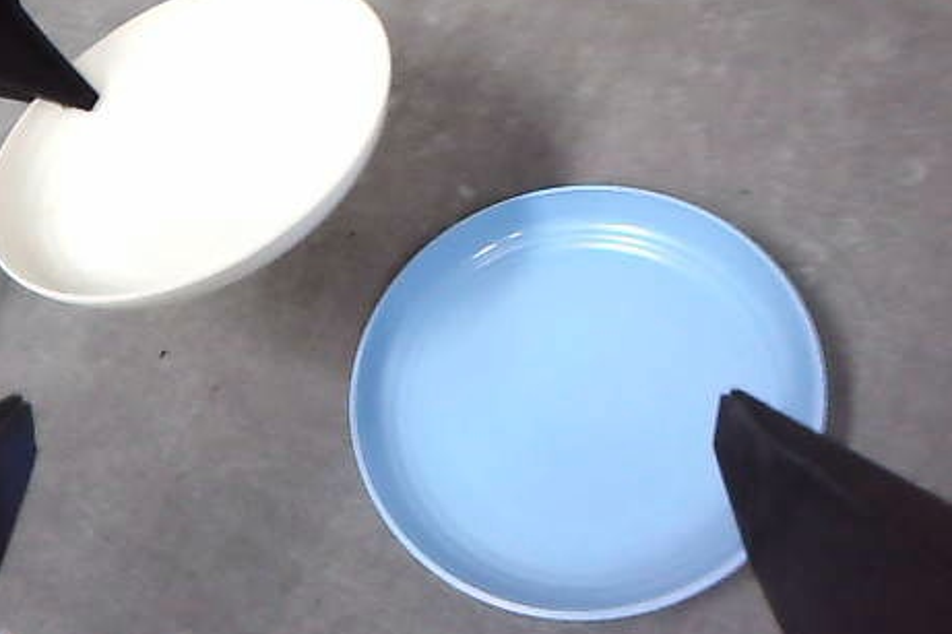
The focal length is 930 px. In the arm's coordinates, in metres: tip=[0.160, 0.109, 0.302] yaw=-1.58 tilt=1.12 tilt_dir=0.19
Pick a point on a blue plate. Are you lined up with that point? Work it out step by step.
Blue plate: pixel (589, 397)
Where the gripper would land if lowered straight down: below the picture
Offset right in the picture ≈ -0.004 m
Offset up in the picture ≈ 0.144 m
Picture right, in the arm's axes = (cos(yaw), sin(yaw)) = (cos(-1.58), sin(-1.58)) = (-0.009, -1.000)
Picture up, in the arm's axes = (-sin(yaw), cos(yaw)) = (1.000, -0.009)
Move = offset right * picture right + offset up * picture up = -0.004 * (-0.009, -1.000) + 0.144 * (1.000, -0.009) = (0.144, 0.003) m
New position = tip + move = (0.160, 0.109) + (0.144, 0.003) = (0.304, 0.112) m
Distance to move = sqrt(0.144^2 + 0.003^2) = 0.144 m
Lined up (within 0.02 m)? 0.144 >= 0.02, so no
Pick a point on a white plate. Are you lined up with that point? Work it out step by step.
White plate: pixel (193, 139)
Where the gripper would land if lowered straight down: below the picture
Offset right in the picture ≈ -0.158 m
Offset up in the picture ≈ 0.257 m
Picture right, in the arm's axes = (cos(yaw), sin(yaw)) = (cos(-1.58), sin(-1.58)) = (-0.009, -1.000)
Picture up, in the arm's axes = (-sin(yaw), cos(yaw)) = (1.000, -0.009)
Move = offset right * picture right + offset up * picture up = -0.158 * (-0.009, -1.000) + 0.257 * (1.000, -0.009) = (0.258, 0.156) m
New position = tip + move = (0.160, 0.109) + (0.258, 0.156) = (0.418, 0.265) m
Distance to move = sqrt(0.258^2 + 0.156^2) = 0.301 m
Lined up (within 0.02 m)? 0.301 >= 0.02, so no
